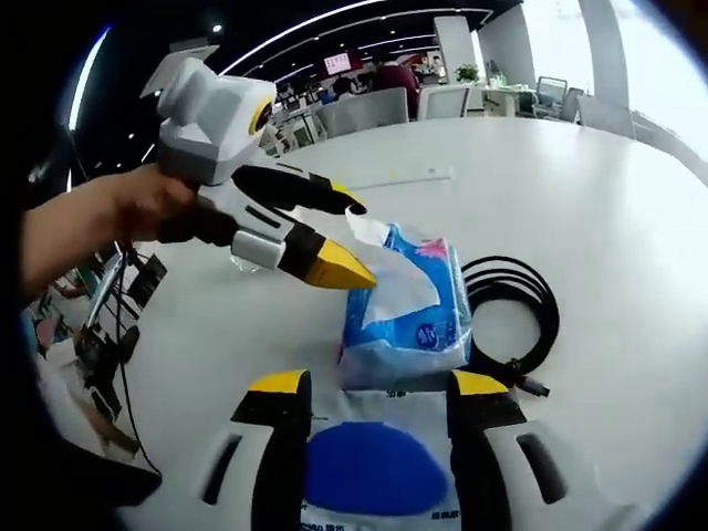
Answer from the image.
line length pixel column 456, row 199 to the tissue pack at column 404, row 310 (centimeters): 26.1
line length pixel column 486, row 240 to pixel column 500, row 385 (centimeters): 21.6
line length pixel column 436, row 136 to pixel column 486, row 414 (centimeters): 72.1
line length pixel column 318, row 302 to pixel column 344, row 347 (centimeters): 12.2
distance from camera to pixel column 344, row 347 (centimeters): 14.8
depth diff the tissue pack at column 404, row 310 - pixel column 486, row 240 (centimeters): -12.0
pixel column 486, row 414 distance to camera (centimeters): 6.4
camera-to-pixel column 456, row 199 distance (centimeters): 33.7
